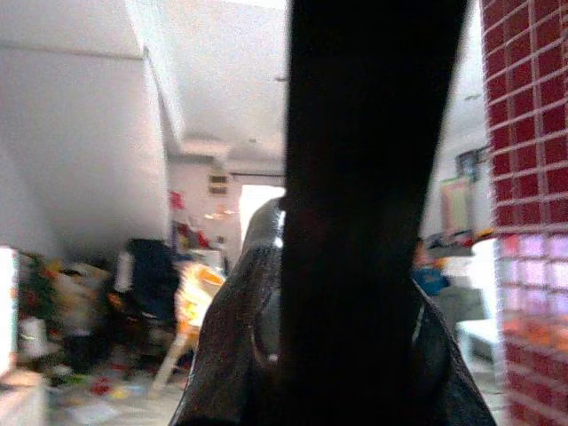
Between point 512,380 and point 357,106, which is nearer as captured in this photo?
point 357,106

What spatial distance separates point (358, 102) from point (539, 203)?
643mm

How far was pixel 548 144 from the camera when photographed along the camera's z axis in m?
0.554

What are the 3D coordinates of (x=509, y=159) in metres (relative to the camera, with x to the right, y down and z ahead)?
(0.383, -0.090, 0.619)

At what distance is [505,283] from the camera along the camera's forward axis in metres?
0.608

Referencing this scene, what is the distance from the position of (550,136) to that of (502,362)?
375 millimetres

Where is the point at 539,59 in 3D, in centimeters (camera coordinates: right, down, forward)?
(40.3, -24.4, 57.7)

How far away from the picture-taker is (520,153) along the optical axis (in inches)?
23.67

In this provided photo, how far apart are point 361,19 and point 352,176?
2.2cm

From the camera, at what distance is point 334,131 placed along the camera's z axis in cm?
5.4

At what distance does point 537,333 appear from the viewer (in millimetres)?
547

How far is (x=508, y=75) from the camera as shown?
2.060ft

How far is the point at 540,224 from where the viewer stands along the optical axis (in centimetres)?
56.2

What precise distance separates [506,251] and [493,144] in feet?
0.636

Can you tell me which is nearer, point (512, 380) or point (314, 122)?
point (314, 122)

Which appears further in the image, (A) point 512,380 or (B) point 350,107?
(A) point 512,380

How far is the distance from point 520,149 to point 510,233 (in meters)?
0.142

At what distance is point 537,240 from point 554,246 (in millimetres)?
27

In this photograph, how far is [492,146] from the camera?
2.145 ft

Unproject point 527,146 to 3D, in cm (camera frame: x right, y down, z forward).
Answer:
(39.4, -10.6, 59.0)

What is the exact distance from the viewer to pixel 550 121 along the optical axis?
1.814 feet
